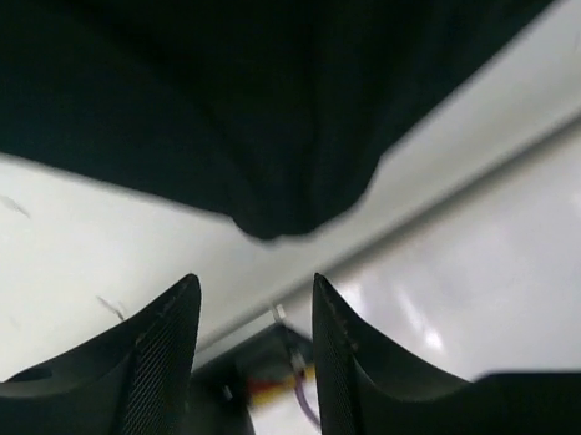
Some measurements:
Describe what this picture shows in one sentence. A blurry close view shows dark fabric hanging over a white surface, with two black gripper fingers at the bottom and some dark and colourful items out of focus between them.
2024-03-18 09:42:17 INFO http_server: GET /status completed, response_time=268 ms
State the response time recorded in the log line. The response time was 268 ms.
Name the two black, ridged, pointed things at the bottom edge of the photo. Gripper fingers
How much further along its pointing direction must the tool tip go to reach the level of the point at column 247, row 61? Roughly 8.4 cm
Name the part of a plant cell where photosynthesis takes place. The chloroplast
